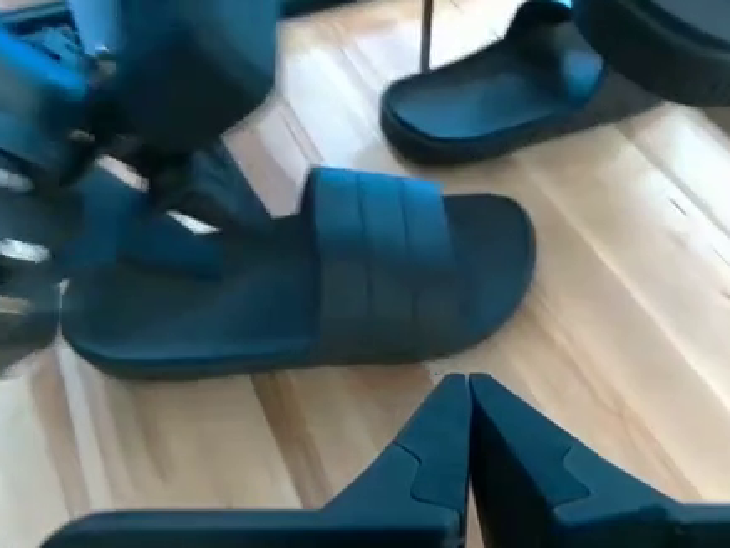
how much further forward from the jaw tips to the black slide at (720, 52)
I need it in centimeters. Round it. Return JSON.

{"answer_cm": 9}

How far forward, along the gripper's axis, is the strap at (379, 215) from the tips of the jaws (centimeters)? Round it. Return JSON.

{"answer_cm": 18}

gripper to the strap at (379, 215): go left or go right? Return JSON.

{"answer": "left"}

